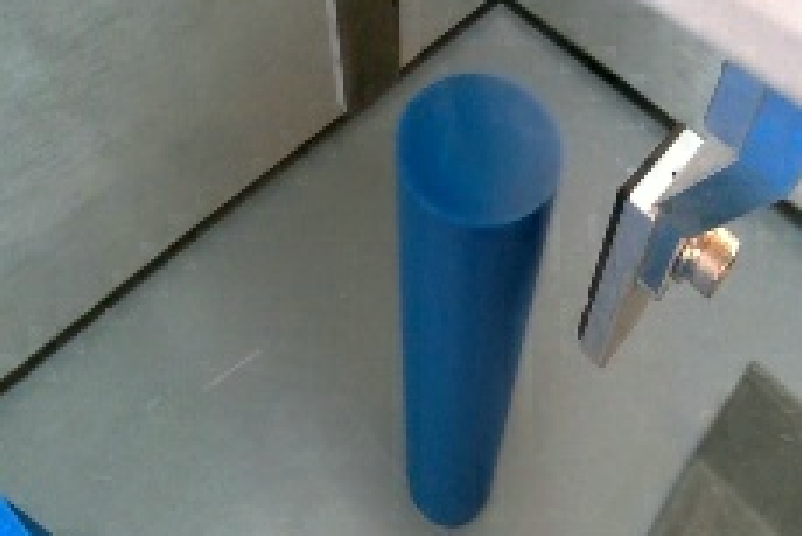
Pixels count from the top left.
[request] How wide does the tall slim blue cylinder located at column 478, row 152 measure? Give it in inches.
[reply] Looks like 1.3 inches.
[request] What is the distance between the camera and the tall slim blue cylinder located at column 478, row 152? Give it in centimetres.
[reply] 12.8 centimetres, roughly.
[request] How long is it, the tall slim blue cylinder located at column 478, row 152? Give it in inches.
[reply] Probably 5.8 inches.
